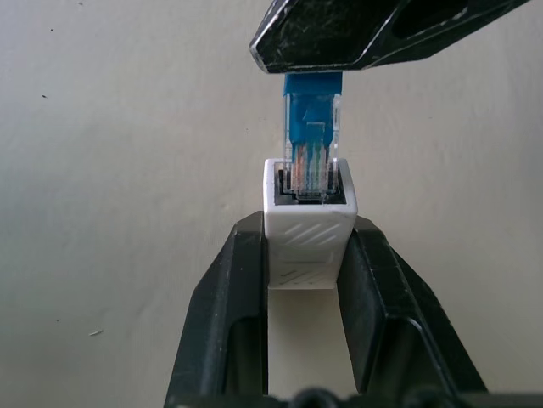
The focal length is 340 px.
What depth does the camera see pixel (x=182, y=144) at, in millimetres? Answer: 116mm.
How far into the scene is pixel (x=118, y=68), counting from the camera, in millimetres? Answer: 124mm.
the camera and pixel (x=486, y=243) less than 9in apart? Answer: Yep.
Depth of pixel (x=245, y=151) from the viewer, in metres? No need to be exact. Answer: 0.12m.
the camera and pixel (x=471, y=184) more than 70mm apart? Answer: Yep.
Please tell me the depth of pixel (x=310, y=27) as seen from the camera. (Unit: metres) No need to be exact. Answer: 0.06m.
